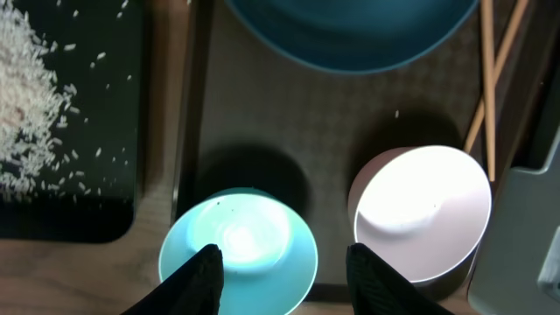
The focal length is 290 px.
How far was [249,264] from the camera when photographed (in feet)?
0.878

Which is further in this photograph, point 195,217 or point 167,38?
point 195,217

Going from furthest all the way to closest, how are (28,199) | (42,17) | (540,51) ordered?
(540,51)
(28,199)
(42,17)

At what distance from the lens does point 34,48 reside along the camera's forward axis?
20.2 centimetres

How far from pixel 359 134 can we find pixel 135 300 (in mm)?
259

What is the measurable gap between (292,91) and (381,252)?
0.160 meters

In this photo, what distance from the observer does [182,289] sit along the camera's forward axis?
6.8 centimetres

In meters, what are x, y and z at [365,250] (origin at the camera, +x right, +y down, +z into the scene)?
(0.024, 0.026, 0.081)

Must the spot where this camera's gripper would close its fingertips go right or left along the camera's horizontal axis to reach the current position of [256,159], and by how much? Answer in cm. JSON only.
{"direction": "left", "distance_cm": 2.1}

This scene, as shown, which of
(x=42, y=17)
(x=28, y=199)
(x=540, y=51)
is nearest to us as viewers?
(x=42, y=17)

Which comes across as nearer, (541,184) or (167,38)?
(167,38)

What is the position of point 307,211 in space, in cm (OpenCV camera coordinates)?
(2.3, 4.9, 26.3)

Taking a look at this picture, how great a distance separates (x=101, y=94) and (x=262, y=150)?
0.434ft

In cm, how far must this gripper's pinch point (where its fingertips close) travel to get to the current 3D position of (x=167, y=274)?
15.7

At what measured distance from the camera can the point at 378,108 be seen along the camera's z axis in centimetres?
24.9

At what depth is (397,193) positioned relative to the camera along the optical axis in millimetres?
259

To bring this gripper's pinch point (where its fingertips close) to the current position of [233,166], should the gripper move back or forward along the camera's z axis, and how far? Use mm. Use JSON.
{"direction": "forward", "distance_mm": 148}

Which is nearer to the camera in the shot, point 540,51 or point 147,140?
point 147,140

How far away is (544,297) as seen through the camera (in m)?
0.246

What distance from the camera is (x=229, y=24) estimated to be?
0.713ft

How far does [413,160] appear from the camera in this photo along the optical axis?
9.96 inches

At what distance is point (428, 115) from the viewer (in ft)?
0.844

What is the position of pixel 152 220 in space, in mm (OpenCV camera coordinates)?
(-113, 54, 248)

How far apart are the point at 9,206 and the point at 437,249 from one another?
365 millimetres

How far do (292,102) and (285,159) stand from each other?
4.9 centimetres

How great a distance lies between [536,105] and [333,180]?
20.6 centimetres

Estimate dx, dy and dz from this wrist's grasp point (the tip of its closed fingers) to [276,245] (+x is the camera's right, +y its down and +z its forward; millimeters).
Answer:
(-4, 48, 170)
